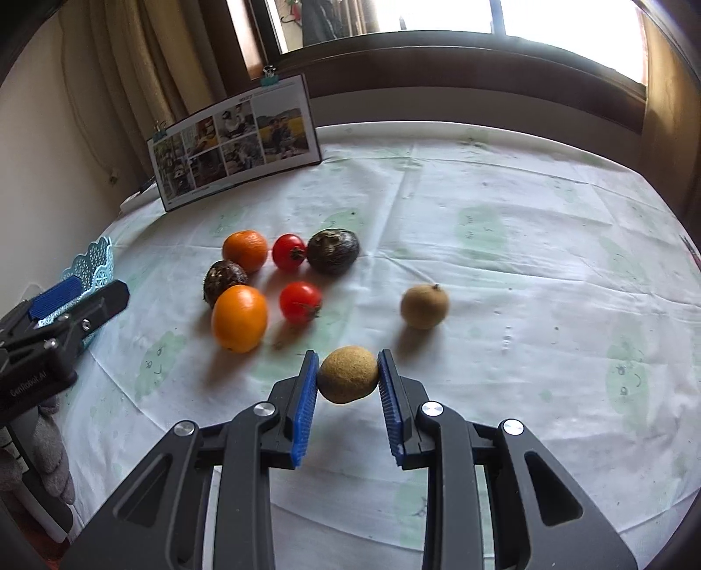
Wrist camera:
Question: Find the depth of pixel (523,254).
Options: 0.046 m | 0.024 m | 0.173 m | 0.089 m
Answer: 0.173 m

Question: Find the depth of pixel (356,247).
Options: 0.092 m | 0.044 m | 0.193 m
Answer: 0.193 m

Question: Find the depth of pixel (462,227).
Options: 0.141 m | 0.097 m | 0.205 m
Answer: 0.205 m

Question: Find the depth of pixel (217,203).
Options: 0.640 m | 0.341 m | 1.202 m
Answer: 0.341 m

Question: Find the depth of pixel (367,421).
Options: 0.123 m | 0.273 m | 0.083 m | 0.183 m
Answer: 0.123 m

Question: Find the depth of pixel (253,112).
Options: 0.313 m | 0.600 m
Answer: 0.313 m

